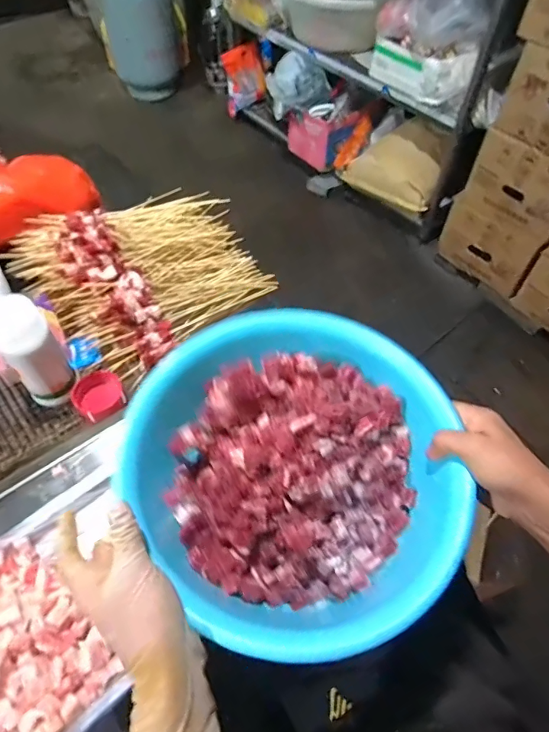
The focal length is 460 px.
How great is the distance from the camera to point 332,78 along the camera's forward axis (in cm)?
159.1

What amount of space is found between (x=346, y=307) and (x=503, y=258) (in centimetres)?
62.2

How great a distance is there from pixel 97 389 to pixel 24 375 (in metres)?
0.092

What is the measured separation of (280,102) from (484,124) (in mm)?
743

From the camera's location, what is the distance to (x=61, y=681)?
0.409 m

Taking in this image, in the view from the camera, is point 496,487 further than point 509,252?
No

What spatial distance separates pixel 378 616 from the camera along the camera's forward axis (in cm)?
33.8

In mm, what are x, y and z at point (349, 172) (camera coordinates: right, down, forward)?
(284, -735, 1732)

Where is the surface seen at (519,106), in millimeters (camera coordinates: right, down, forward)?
(634, -670, 1181)

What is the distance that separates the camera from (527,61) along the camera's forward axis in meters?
1.108

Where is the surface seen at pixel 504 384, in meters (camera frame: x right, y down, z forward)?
(0.831, 0.067, 1.651)

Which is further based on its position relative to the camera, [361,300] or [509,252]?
[361,300]

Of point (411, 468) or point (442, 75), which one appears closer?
point (411, 468)

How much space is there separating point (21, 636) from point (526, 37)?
149.8cm

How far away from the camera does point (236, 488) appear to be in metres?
0.422

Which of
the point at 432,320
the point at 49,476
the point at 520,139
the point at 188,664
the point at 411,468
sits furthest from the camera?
the point at 432,320

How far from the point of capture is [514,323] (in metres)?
1.501

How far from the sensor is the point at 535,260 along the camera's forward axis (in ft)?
4.405

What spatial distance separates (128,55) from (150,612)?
2.477m

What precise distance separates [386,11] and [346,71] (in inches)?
10.16

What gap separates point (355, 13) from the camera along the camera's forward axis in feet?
4.866

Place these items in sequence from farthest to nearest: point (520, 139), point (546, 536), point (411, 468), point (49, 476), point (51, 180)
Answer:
1. point (520, 139)
2. point (51, 180)
3. point (49, 476)
4. point (411, 468)
5. point (546, 536)

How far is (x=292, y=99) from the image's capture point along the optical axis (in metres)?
1.691
